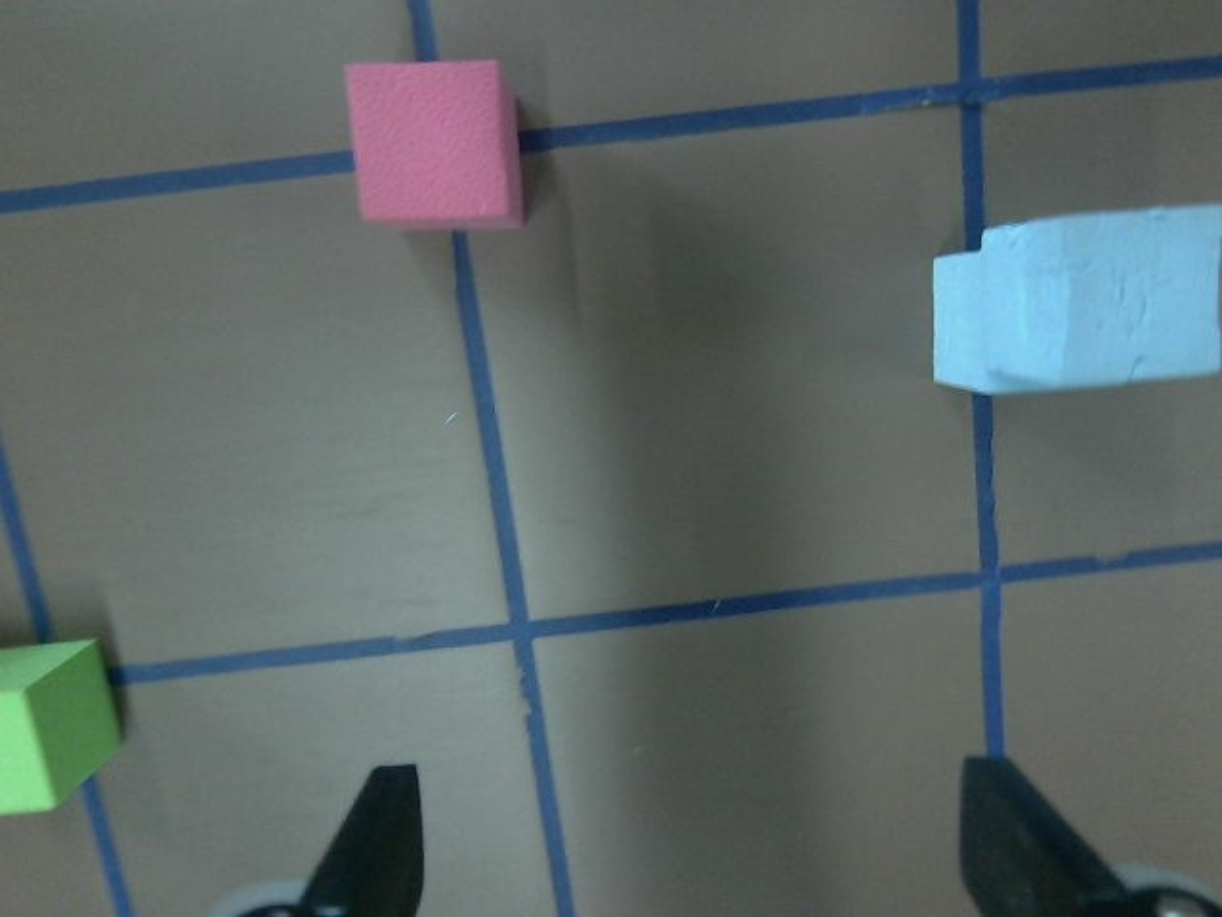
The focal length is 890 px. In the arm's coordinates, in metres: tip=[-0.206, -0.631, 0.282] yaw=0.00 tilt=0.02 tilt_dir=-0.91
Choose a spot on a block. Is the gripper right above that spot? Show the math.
Block: pixel (434, 125)
Where the gripper would land: (636, 502)
Offset right in the image ≈ -0.079 m
Offset up in the image ≈ 0.166 m
Image right, in the arm's axes = (cos(yaw), sin(yaw)) = (cos(0.00), sin(0.00)) = (1.000, 0.000)
Image up, in the arm's axes = (-sin(yaw), cos(yaw)) = (0.000, 1.000)
Move = offset right × image right + offset up × image up = -0.079 × (1.000, 0.000) + 0.166 × (0.000, 1.000) = (-0.079, 0.166) m
New position = tip + move = (-0.206, -0.631) + (-0.079, 0.166) = (-0.285, -0.465) m
Distance to move = √((-0.079)² + 0.166²) = 0.184 m
Lined up (within 0.02 m)? 0.184 ≥ 0.02, so no
